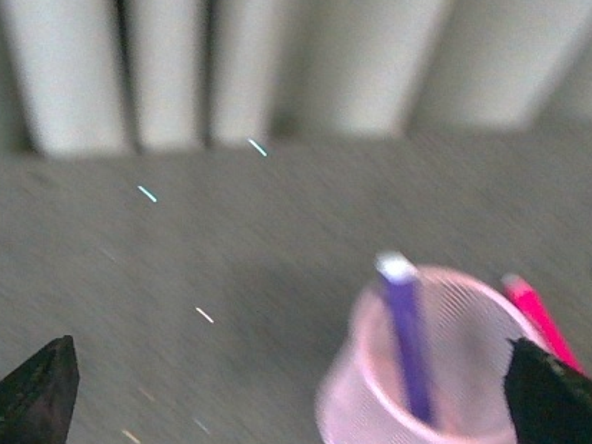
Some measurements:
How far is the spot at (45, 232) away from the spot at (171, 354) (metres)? 0.132 metres
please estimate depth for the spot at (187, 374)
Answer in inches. 13.3 inches
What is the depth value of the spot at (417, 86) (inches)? 19.2 inches
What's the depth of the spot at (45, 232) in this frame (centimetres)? 38.8 centimetres
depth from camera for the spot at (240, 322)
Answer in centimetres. 36.8 centimetres
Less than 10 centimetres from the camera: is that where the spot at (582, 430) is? yep
